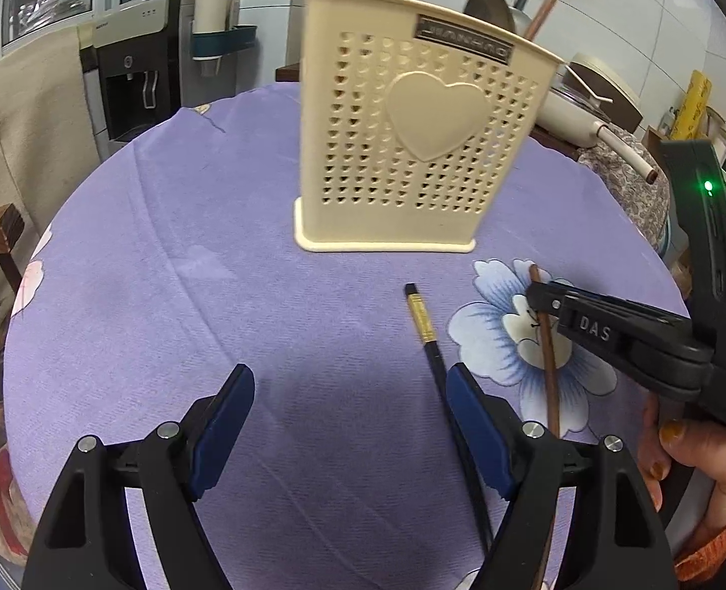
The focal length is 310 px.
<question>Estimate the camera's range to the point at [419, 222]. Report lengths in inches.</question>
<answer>7.7 inches.</answer>
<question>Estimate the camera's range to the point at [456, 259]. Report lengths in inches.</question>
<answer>8.4 inches.</answer>
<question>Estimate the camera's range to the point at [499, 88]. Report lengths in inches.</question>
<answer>4.8 inches.</answer>
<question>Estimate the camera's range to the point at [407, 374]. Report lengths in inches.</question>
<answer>6.0 inches.</answer>
